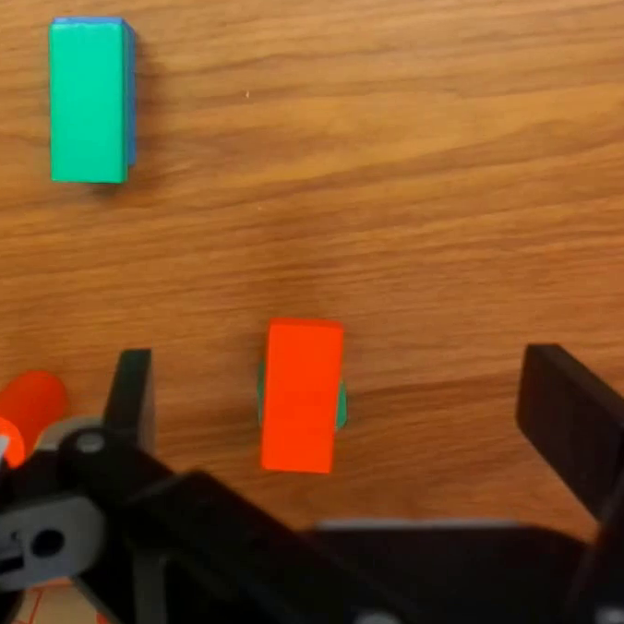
Q: How far should the jaws open to grab the orange block at pixel column 305, row 340?
A: The orange block at pixel column 305, row 340 is approximately 28 mm in width.
Q: Compute the depth of the orange block at pixel column 305, row 340 in camera coordinates.
A: From where the picture was taken, the orange block at pixel column 305, row 340 is about 262 mm away.
Q: Please tell me how long the orange block at pixel column 305, row 340 is.
A: In real life, the orange block at pixel column 305, row 340 is about 62 mm long.
